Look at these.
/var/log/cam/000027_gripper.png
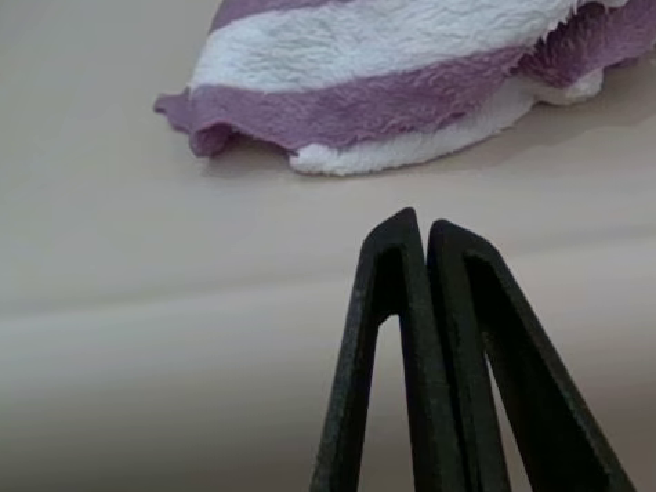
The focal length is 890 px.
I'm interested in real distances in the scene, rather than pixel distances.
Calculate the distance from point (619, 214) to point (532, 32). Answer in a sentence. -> From point (619, 214) to point (532, 32) it is 1.9 inches.
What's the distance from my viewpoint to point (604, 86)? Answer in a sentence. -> Point (604, 86) is at a depth of 10.0 inches.
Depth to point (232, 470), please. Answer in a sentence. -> Point (232, 470) lies at roughly 7.8 inches from the camera.
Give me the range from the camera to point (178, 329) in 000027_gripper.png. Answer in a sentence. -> Seen from the camera, point (178, 329) in 000027_gripper.png lies at a depth of 7.7 inches.
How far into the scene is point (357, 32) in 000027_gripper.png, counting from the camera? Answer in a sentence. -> The estimated depth of point (357, 32) in 000027_gripper.png from the camera is 9.0 inches.
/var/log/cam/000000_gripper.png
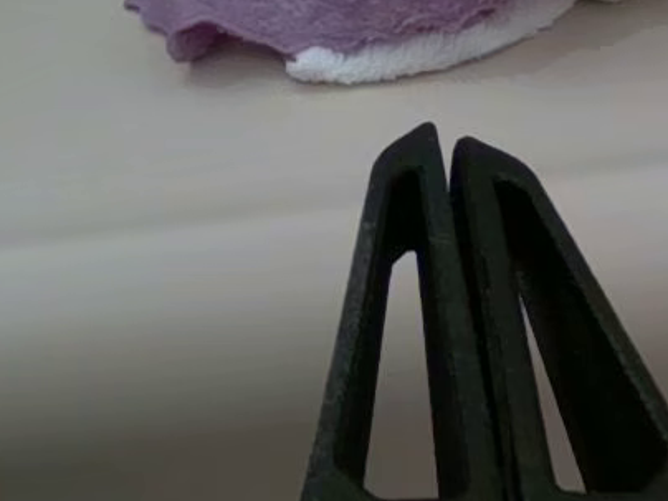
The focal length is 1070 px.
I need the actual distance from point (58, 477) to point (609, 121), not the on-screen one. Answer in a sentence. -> Point (58, 477) and point (609, 121) sit about 5.2 inches from each other.
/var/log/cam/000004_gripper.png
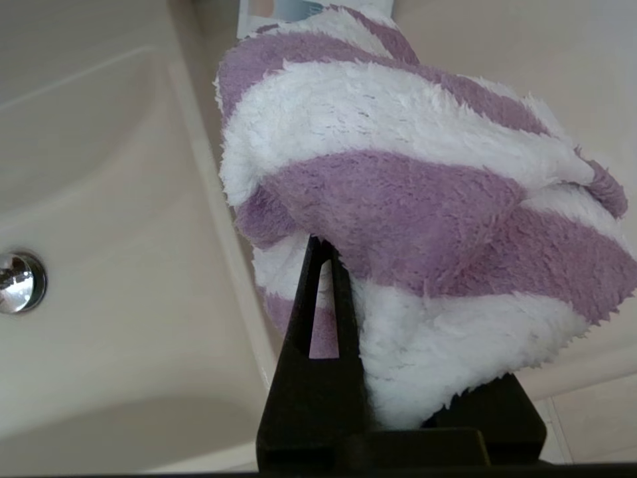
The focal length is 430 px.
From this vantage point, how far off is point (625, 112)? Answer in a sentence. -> Point (625, 112) is at a depth of 12.2 inches.
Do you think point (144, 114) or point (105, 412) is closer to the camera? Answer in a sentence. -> Measured from the camera, the closer of point (144, 114) and point (105, 412) is point (144, 114).
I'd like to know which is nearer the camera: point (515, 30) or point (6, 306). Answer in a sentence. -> Comparing point (515, 30) and point (6, 306), the smaller distance from the camera belongs to point (515, 30).
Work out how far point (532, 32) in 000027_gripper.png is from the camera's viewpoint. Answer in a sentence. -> From the look of it, point (532, 32) in 000027_gripper.png is 8.3 inches from the camera.
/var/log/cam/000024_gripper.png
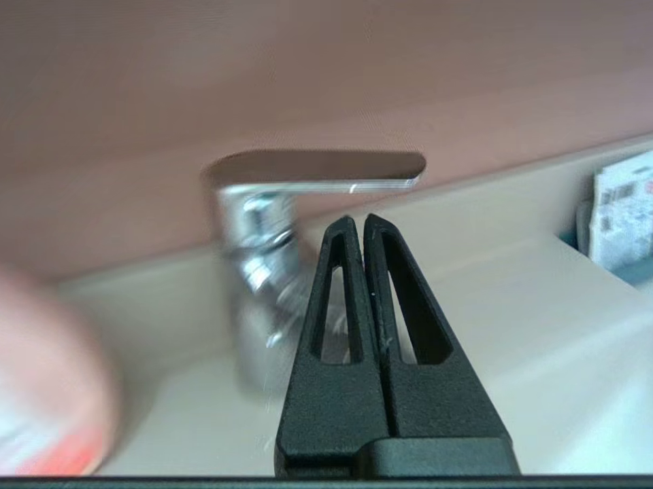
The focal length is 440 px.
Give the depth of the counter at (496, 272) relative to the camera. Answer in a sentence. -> From the look of it, the counter at (496, 272) is 15.0 inches from the camera.
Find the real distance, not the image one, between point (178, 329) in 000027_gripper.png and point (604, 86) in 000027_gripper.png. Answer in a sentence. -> A string stretched from point (178, 329) in 000027_gripper.png to point (604, 86) in 000027_gripper.png would measure 5.6 inches.
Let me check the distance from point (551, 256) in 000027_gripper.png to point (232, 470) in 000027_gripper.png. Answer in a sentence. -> Measured point to point, point (551, 256) in 000027_gripper.png and point (232, 470) in 000027_gripper.png are 3.5 inches apart.
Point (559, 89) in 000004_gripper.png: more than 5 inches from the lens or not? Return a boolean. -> true
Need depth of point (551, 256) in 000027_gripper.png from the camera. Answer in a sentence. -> The scene depth at point (551, 256) in 000027_gripper.png is 8.1 inches.
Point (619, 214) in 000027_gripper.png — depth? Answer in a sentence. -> The camera sees point (619, 214) in 000027_gripper.png at a depth of 8.6 inches.
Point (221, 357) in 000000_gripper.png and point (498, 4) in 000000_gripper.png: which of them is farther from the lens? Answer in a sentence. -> Of point (221, 357) in 000000_gripper.png and point (498, 4) in 000000_gripper.png, the camera is farther from point (498, 4) in 000000_gripper.png.
